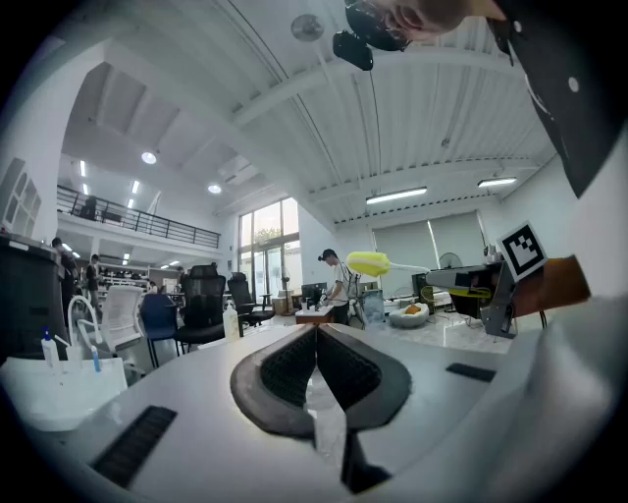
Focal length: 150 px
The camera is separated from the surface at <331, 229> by 442 cm.
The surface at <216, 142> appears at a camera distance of 375 cm.
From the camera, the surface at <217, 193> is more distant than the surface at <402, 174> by 361 cm.
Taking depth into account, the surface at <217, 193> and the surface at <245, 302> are 606 cm apart.
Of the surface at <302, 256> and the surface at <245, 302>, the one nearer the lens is the surface at <245, 302>.
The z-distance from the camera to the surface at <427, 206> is 366 cm.
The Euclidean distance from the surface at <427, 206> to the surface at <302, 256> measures 425 cm.
